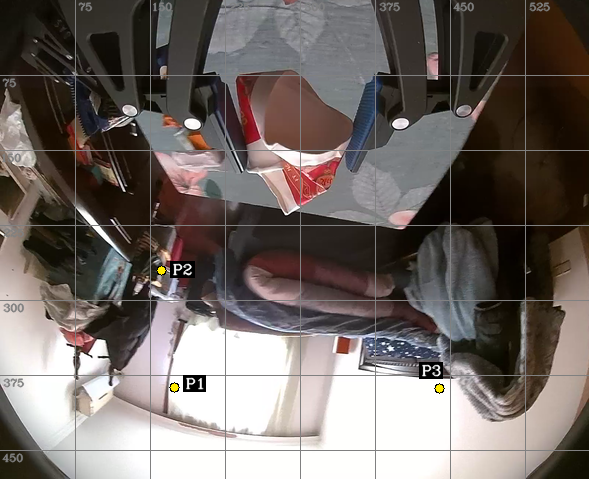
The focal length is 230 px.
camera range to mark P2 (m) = 1.85
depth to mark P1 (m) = 2.13
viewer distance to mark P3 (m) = 1.43
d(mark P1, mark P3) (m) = 3.19
